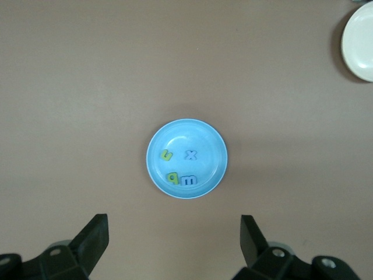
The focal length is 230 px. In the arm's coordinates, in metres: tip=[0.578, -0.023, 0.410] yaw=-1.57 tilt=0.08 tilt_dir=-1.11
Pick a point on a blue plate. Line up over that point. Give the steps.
Blue plate: at (205, 137)
Spot straight below the gripper: (172, 159)
Offset right in the picture ~ 0.086 m
Offset up in the picture ~ 0.052 m
Picture right, in the arm's axes = (cos(yaw), sin(yaw)) = (cos(-1.57), sin(-1.57)) = (0.001, -1.000)
Picture up, in the arm's axes = (-sin(yaw), cos(yaw)) = (1.000, 0.001)
Move = offset right * picture right + offset up * picture up = 0.086 * (0.001, -1.000) + 0.052 * (1.000, 0.001) = (0.052, -0.086) m
Goal = tip + move = (0.578, -0.023) + (0.052, -0.086) = (0.630, -0.109) m
Distance to move = sqrt(0.052**2 + (-0.086)**2) = 0.100 m
Already lined up (within 0.02 m)? 0.100 >= 0.02, so no
